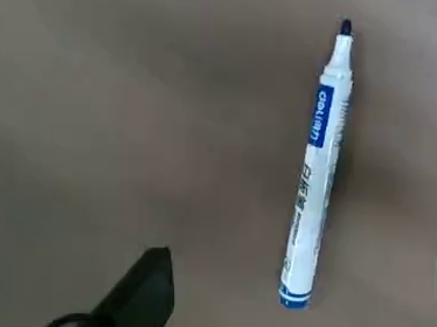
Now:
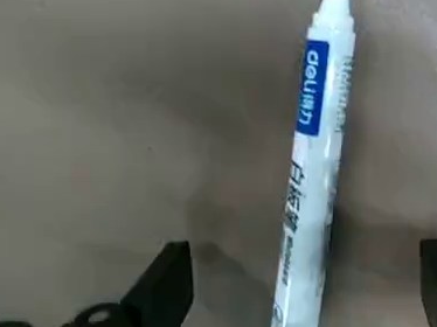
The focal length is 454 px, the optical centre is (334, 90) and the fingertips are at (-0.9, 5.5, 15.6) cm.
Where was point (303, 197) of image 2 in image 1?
[309, 188]
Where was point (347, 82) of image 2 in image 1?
[345, 112]
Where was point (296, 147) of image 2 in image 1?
[307, 153]
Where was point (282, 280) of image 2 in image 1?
[291, 242]
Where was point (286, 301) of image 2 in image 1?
[293, 256]
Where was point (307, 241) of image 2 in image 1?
[311, 216]
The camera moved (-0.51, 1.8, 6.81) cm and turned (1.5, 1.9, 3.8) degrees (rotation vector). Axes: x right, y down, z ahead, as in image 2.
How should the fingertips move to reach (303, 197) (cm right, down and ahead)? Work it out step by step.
Same point in image 1: (309, 188)
Lens distortion: small
Without the rotation = (309, 188) rotated by (-1.5, -1.9, -3.8) degrees = (301, 203)
Shift in y = 203 − 197 = 6 px, too small to triangulate
Depth ≈ 13.7 cm
Right of the camera = (x − centre x) × depth / focal length = (303 − 334) × 13.7 / 454 = -0.9 cm
Down from the camera = (y − centre y) × depth / focal length = (197 − 90) × 13.7 / 454 = 3.2 cm
From the fingertips = (right, down, depth) − fingertips = (-0.9, 3.2, 13.7) − (-0.9, 5.5, 15.6) = (0.0, -2.3, -1.9) cm
Between the fingers? no
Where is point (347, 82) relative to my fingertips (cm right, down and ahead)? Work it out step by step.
Same point in image 1: (345, 112)
Lens distortion: small
Without the rotation = (345, 112) rotated by (-1.5, -1.9, -3.8) degrees = (332, 124)
Shift in y = 124 − 82 = 42 px
Pixels from centre = 124 − 90 = 34 px
Depth = (focal length × move down − pixels from centre × move ahead) / shift = (454 × 1.8 − 34 × 6.81) / 42 = (817.2 − 231.54) / 42 = 585.66 / 42 = 13.9 cm
Right of the camera = (x − centre x) × depth / focal length = (347 − 334) × 13.9 / 454 = 0.4 cm
Down from the camera = (y − centre y) × depth / focal length = (82 − 90) × 13.9 / 454 = -0.2 cm
From the fingertips = (right, down, depth) − fingertips = (0.4, -0.2, 13.9) − (-0.9, 5.5, 15.6) = (1.3, -5.7, -1.7) cm
Between the fingers? no
